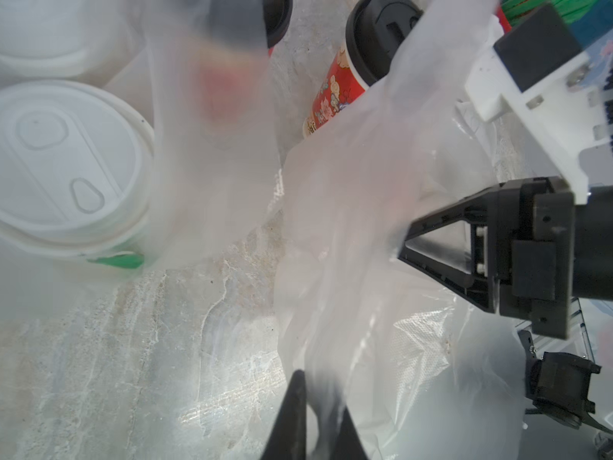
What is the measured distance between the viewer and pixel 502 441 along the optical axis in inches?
17.06

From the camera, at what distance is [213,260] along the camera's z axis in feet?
1.04

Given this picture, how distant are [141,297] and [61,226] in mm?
189

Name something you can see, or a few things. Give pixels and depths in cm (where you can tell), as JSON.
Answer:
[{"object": "clear plastic carrier bag", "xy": [352, 239]}, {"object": "black-lidded red cup", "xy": [336, 96], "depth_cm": 26.9}, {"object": "white-lidded cup", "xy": [50, 166], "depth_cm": 12.9}]

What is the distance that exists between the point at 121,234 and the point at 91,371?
0.721 feet

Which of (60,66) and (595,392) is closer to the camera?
(60,66)

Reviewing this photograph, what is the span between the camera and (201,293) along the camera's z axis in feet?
1.02

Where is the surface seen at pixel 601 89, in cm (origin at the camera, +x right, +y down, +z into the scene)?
(14.4, -6.4, 12.0)

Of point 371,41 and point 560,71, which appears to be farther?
point 371,41

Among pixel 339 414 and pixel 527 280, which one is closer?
pixel 339 414

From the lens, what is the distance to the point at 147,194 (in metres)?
0.15

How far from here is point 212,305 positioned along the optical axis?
1.026 feet

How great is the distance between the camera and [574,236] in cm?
11.9

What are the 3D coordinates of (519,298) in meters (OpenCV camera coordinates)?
(0.115, 0.034, 0.132)

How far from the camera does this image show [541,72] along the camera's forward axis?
12.0cm

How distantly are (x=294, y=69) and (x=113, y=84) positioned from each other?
0.28 m

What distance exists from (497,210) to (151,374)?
348mm

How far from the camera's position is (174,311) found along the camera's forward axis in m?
0.30
